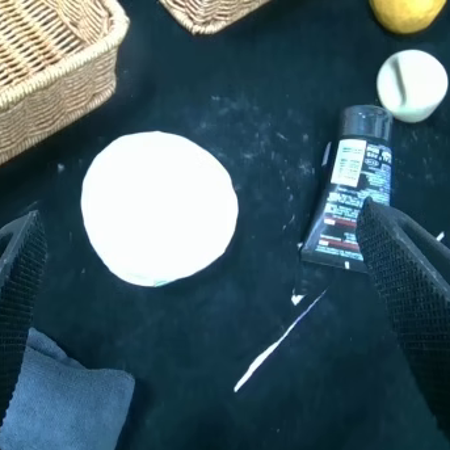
[request] will need to grip the white roll at column 158, row 194, how wide is it
In cm, please. A rough figure will do. Spell it out.
[reply] ten centimetres
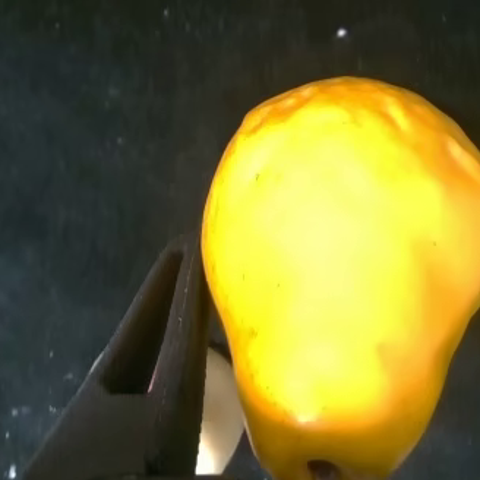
[request] will need to grip the yellow pear at column 351, row 242, how wide is it
In cm, please. A rough figure will do. Spell it out.
[reply] six centimetres
